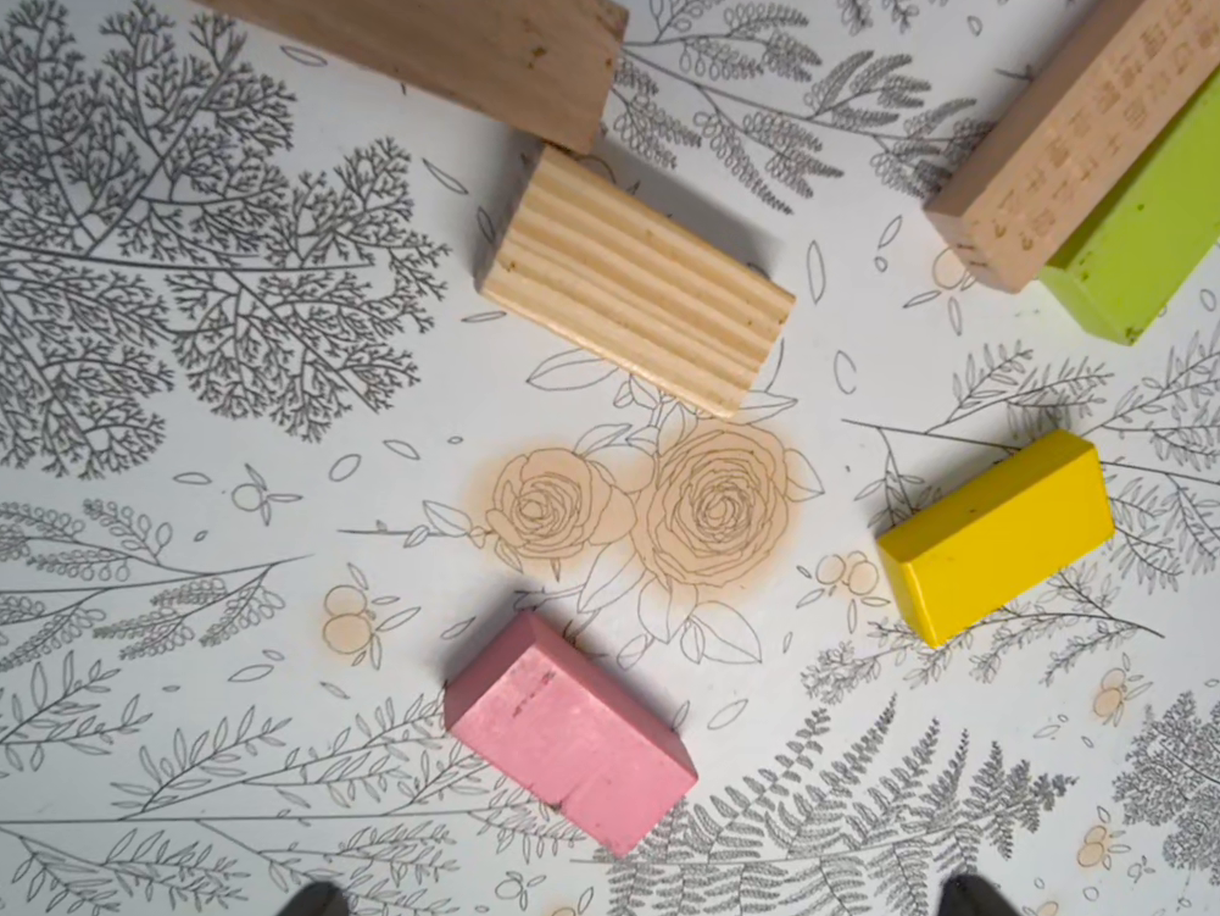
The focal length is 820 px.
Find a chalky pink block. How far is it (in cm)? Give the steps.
Location: (563, 731)
Edges: (474, 657), (668, 813)
Size in pixels = √((668 - 474)² + (813 - 657)²) = 249 px
Real size ≈ 6.3 cm
Distance from the camera = focal length × real size / size in pixels = 820 × 6.3 / 249 = 20.7 cm
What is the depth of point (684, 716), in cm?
21.8
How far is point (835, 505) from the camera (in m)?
0.209
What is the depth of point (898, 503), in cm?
21.3
